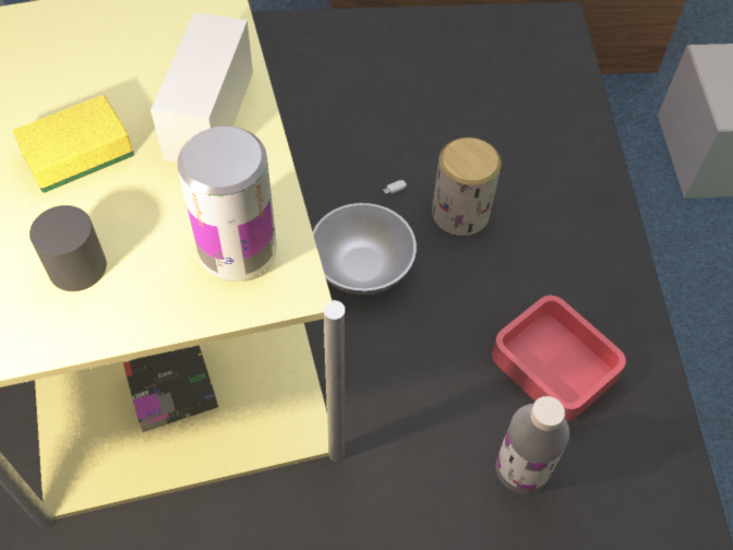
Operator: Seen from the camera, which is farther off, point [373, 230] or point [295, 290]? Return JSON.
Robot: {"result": "point [373, 230]"}
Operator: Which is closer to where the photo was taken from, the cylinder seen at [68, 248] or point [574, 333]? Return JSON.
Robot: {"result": "cylinder seen at [68, 248]"}
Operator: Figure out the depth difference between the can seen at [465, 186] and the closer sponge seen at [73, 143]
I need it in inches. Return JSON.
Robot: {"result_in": 11.2}
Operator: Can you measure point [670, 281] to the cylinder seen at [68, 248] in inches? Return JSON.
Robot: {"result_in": 63.5}
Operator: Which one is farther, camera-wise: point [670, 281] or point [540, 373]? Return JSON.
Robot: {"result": "point [670, 281]"}
